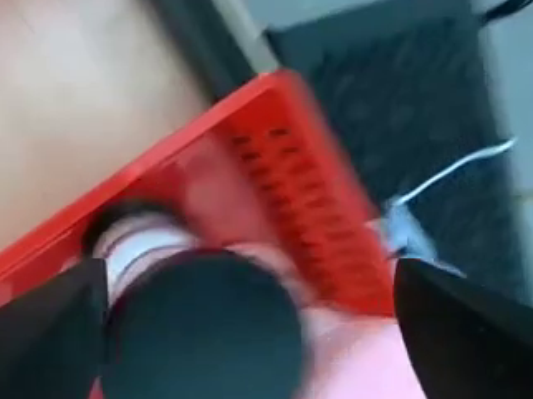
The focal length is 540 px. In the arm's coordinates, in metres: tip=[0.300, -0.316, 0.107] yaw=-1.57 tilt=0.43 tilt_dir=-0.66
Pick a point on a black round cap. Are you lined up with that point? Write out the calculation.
Black round cap: pixel (204, 370)
Going straight down, the gripper lands at: (239, 272)
Gap right in the picture ≈ -0.008 m
Gap up in the picture ≈ -0.021 m
Picture right, in the arm's axes = (cos(yaw), sin(yaw)) = (cos(-1.57), sin(-1.57)) = (0.001, -1.000)
Picture up, in the arm's axes = (-sin(yaw), cos(yaw)) = (1.000, 0.001)
Move = gap right × picture right + gap up × picture up = -0.008 × (0.001, -1.000) + (-0.021) × (1.000, 0.001) = (-0.021, 0.008) m
New position = tip + move = (0.300, -0.316) + (-0.021, 0.008) = (0.279, -0.308) m
Distance to move = √((-0.021)² + 0.008²) = 0.022 m
Lined up (within 0.02 m)? 0.022 ≥ 0.02, so no
